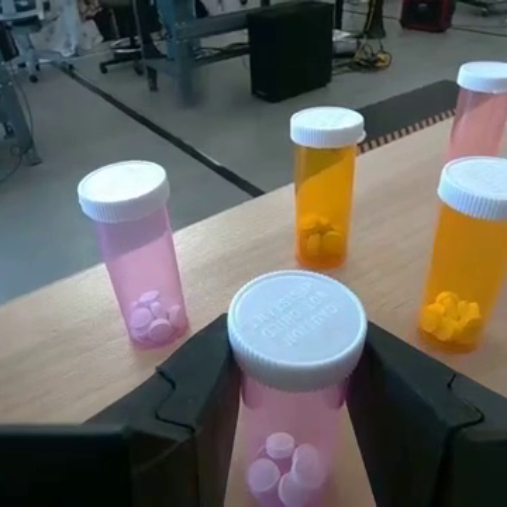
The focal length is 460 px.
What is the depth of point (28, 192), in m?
2.36
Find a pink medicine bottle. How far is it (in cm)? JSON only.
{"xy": [486, 78], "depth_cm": 20.0}
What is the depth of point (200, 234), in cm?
21.8
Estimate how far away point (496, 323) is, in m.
0.16
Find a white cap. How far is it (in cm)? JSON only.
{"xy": [296, 311], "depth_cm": 8.9}
